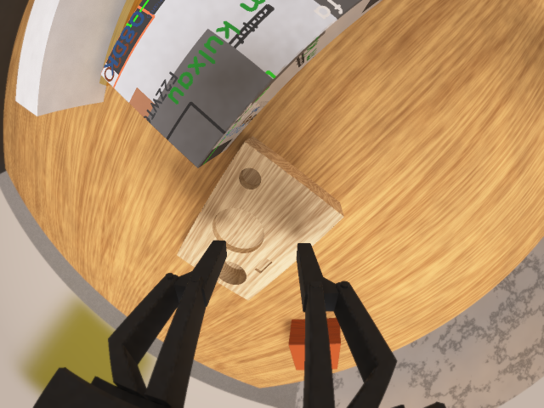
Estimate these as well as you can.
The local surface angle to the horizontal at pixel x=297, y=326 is 90 degrees.
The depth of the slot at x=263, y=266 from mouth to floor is 3 mm.
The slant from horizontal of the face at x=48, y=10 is 0 degrees.
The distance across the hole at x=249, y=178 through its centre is 17 mm.
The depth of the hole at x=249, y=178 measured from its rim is 10 mm.
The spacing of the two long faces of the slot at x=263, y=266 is 7 mm.
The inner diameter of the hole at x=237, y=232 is 46 mm.
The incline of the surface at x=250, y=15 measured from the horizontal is 0 degrees.
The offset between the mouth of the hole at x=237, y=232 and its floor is 7 mm.
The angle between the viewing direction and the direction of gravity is 28 degrees.
